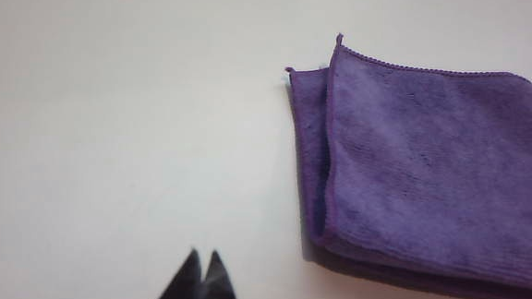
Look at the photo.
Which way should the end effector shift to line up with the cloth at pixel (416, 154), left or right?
right
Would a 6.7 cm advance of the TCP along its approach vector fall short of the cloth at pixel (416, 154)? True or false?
true
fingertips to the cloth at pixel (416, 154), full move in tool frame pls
right 10.3 cm, then down 6.1 cm, then forward 12.6 cm
